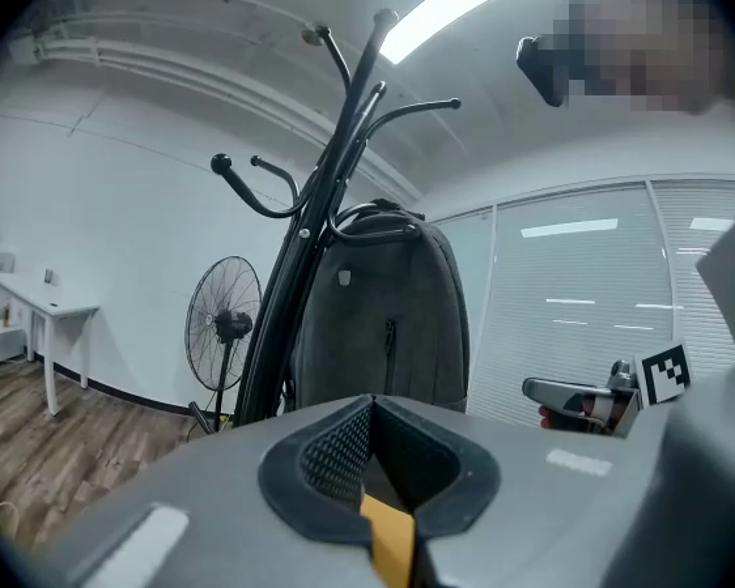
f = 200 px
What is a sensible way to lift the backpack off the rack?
Hold its top loop and lift it clear of the hook
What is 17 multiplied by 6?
102
Farther one, the spot at x=488, y=391 or the spot at x=349, y=147?
The spot at x=488, y=391.
The standing fan located at x=221, y=329 or the spot at x=474, y=170, farther from camera?
The spot at x=474, y=170.
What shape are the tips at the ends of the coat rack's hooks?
Round, like balls
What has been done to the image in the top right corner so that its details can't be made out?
It has been pixelated
Can you measure the standing fan located at x=221, y=329 to the spot at x=332, y=204?
Around 111 cm.
How far away from the viewer does the spot at x=534, y=261 sit?
Around 98 cm.
